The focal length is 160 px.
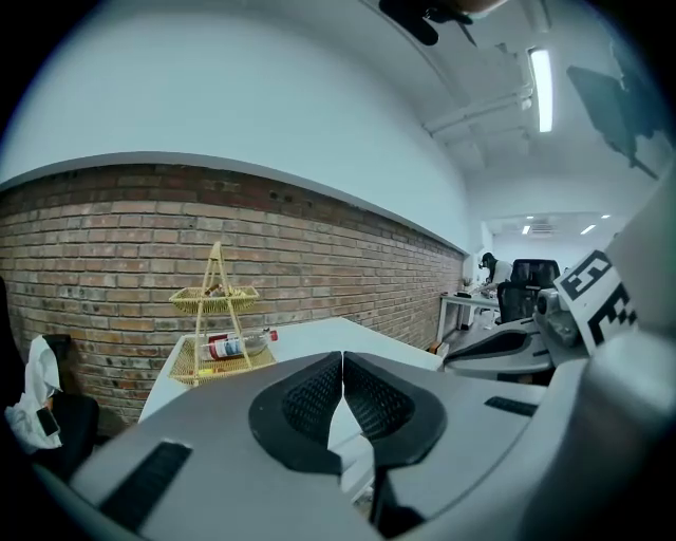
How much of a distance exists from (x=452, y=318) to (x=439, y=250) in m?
1.270

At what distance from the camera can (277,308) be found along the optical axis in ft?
2.361

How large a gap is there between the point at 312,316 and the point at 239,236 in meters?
0.527

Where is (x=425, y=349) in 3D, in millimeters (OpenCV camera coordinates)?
(1033, 915, 1689)

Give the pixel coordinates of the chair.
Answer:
[74,425]

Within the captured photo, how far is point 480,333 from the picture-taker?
219.3cm

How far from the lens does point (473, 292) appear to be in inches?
72.29

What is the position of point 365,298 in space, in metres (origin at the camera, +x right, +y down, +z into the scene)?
(0.178, 0.168, 1.050)

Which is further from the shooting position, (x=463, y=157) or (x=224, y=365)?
(x=463, y=157)

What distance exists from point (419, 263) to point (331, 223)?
3.445 feet

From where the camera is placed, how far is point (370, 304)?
107.8cm

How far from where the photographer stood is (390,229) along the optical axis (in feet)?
3.896

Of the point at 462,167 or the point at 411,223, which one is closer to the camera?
the point at 411,223

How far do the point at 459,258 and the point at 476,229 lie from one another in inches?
25.25

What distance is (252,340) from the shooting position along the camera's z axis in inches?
16.11

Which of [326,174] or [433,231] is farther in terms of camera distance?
[433,231]

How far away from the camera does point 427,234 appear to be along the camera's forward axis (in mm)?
1428

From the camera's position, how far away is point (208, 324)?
543 mm
